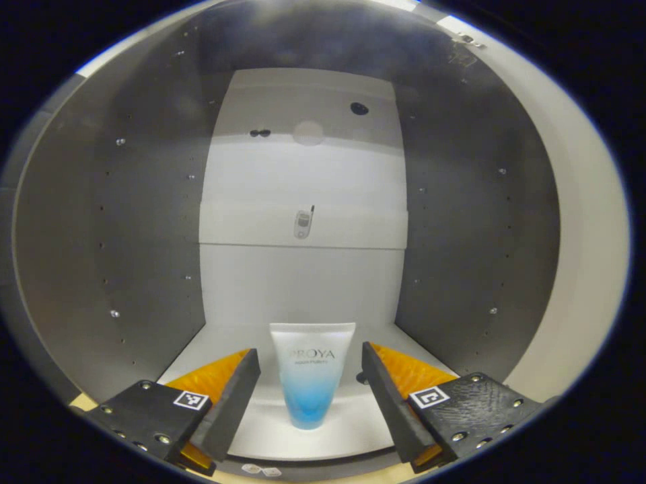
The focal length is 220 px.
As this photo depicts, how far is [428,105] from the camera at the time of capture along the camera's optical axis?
27.4cm

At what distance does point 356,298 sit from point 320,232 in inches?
6.07

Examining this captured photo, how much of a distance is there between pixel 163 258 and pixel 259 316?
212mm

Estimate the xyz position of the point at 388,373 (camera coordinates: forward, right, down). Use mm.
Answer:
(98, 39, 85)

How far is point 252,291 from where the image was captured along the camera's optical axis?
354 mm

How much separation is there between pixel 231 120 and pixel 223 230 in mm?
256

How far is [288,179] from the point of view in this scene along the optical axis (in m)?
0.36

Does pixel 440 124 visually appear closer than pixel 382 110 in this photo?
Yes

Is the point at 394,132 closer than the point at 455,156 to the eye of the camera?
No

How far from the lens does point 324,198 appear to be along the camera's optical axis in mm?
370

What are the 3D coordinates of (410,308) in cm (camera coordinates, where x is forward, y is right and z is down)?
(35.2, 16.2, 13.5)

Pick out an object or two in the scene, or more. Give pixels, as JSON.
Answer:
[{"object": "cabinet", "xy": [108, 269]}, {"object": "small tube", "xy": [311, 372]}]

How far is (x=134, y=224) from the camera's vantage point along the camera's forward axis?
0.15 m

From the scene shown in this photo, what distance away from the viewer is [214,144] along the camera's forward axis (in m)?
0.34

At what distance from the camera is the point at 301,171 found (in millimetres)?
363

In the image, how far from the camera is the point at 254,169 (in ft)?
1.15

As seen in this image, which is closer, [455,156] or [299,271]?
[455,156]

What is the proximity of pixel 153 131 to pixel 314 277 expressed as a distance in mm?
352
